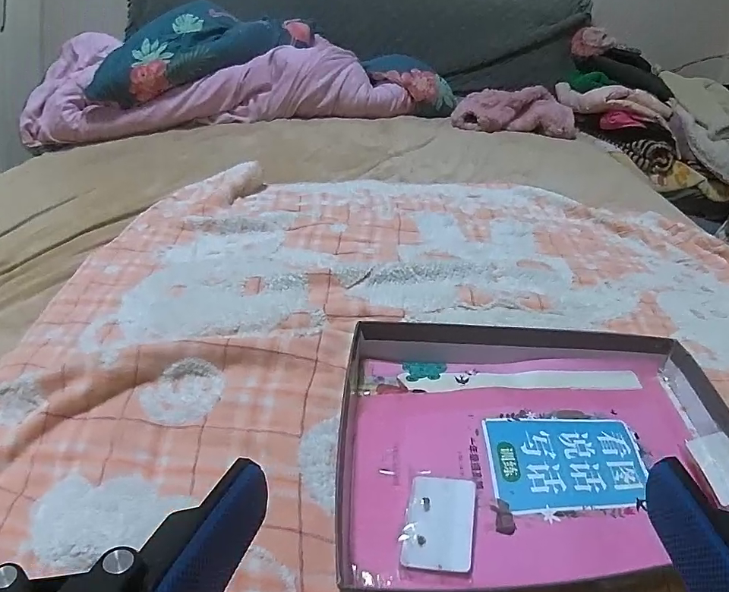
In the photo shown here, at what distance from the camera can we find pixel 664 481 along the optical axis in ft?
0.282

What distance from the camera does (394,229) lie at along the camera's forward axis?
0.643 metres

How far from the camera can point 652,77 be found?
5.016 ft

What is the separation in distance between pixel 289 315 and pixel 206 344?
0.313 feet

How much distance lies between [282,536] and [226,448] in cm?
8.4

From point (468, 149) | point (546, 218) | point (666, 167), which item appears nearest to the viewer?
point (546, 218)

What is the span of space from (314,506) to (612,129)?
5.652 ft

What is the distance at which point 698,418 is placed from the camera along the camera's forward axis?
320 millimetres

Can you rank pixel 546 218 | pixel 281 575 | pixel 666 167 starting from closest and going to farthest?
pixel 281 575 < pixel 546 218 < pixel 666 167

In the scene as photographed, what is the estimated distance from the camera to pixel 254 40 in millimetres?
1381

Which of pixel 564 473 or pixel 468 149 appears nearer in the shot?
pixel 564 473

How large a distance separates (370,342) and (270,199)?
0.428 metres

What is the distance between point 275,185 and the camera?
818 mm

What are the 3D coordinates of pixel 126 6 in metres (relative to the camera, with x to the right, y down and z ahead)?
(-1.291, -1.476, 1.829)

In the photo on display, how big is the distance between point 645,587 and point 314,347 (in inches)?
12.33

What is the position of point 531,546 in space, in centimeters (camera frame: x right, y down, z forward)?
(9.7, 15.2, 24.0)

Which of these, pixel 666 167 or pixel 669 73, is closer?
pixel 666 167

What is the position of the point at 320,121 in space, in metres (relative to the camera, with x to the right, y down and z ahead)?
(-0.152, -0.538, 1.377)

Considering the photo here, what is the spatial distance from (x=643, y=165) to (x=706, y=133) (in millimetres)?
324

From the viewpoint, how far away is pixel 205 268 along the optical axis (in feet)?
1.758

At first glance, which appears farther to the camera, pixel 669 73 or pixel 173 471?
pixel 669 73

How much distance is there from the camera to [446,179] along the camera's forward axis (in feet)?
2.911

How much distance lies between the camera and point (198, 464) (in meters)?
0.300
